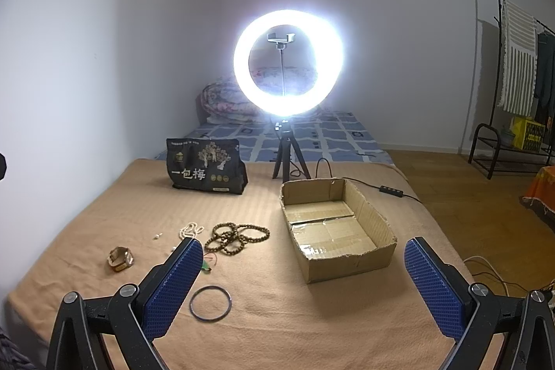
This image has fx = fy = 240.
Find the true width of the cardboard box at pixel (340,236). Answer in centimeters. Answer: 18.5 cm
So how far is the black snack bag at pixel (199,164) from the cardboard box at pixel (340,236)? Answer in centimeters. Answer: 41.7 cm
